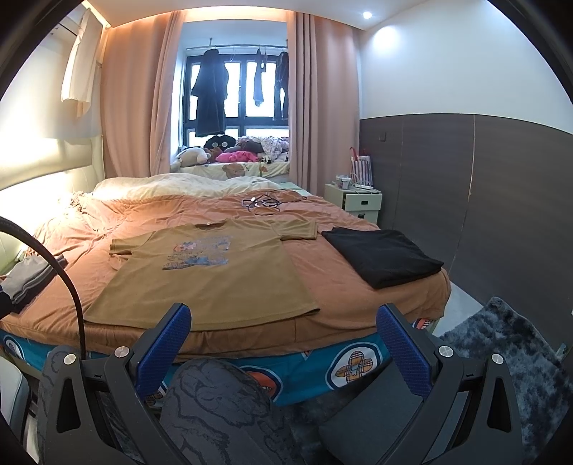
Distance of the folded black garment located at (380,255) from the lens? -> I'd say 54.4 centimeters.
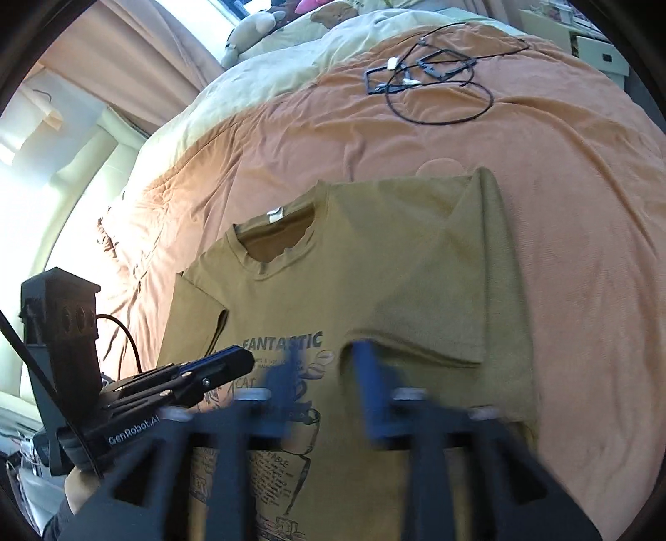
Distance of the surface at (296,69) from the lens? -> I'd say 55.6 centimeters.
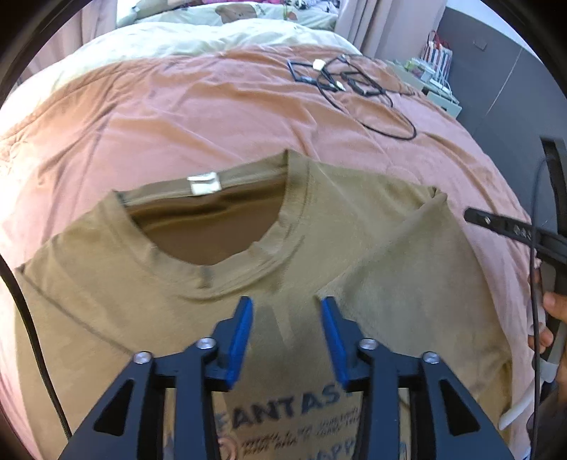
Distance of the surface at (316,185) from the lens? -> I'd say 18.4 centimeters.
